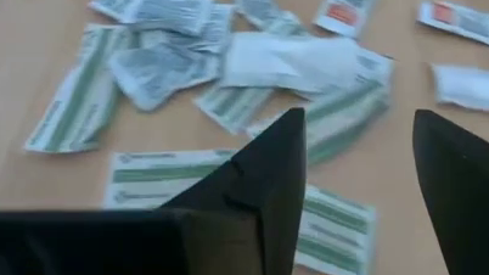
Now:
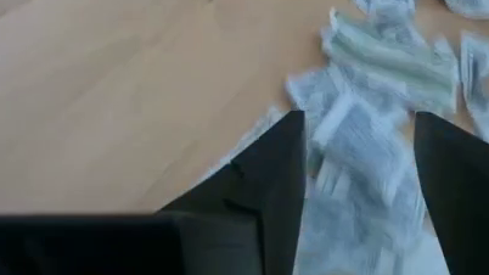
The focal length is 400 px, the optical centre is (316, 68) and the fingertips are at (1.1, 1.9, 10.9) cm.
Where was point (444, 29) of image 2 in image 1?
out of view
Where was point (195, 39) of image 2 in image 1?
[7, 15]
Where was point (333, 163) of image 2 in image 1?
[151, 31]
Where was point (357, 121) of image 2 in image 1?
out of view
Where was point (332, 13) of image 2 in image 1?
out of view
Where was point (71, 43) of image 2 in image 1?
out of view
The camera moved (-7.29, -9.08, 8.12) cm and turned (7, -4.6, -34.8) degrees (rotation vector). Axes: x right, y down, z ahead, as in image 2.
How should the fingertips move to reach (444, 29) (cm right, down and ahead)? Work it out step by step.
Match in image 1: out of view, so can't triangulate
Depth by eye: about 27.4 cm
Right of the camera = (x - centre x) * depth / focal length = (444 - 316) * 27.4 / 400 = 8.8 cm
Down from the camera = (y - centre y) * depth / focal length = (29 - 68) * 27.4 / 400 = -2.7 cm
From the fingertips = (right, down, depth) - fingertips = (8.8, -2.7, 27.4) - (1.1, 1.9, 10.9) = (7.7, -4.6, 16.5) cm
Is that point where the fingertips would close? no
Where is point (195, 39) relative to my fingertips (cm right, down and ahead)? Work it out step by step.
Match in image 1: (7, 15)
Lens distortion: small
Without the rotation = (7, 15) rotated by (-7, 4.6, 34.8) degrees = (126, -81)
Shift in y = -81 - 39 = -120 px
Pixels from centre = -81 - 68 = -149 px
Depth = (focal length * move down - pixels from centre * move ahead) / shift = (400 * (-9.08) - (-149) * 8.12) / (-120) = (-3632 - (-1209.88)) / (-120) = -2422.12 / (-120) = 20.2 cm
Right of the camera = (x - centre x) * depth / focal length = (195 - 316) * 20.2 / 400 = -6.1 cm
Down from the camera = (y - centre y) * depth / focal length = (39 - 68) * 20.2 / 400 = -1.5 cm
From the fingertips = (right, down, depth) - fingertips = (-6.1, -1.5, 20.2) - (1.1, 1.9, 10.9) = (-7.2, -3.4, 9.3) cm
Is that point where the fingertips would close? no
